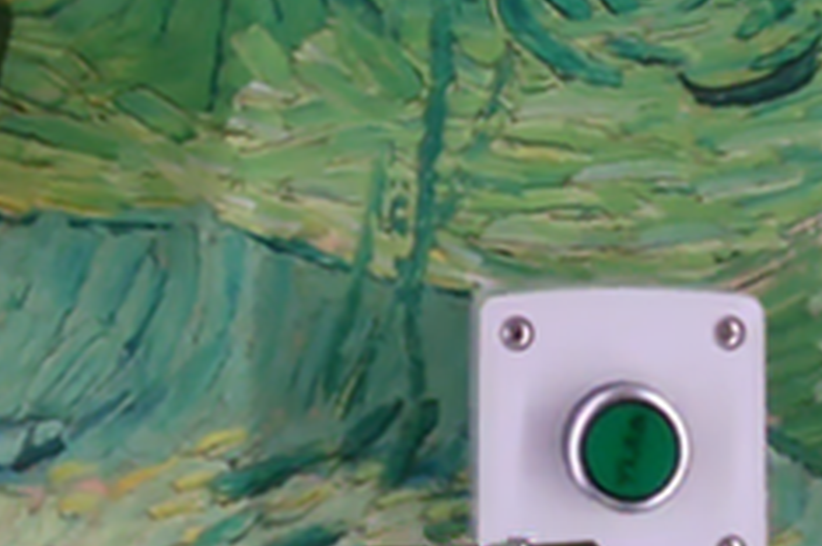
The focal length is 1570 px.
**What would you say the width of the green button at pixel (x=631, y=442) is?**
2 cm.

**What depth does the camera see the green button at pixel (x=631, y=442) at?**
37 cm.

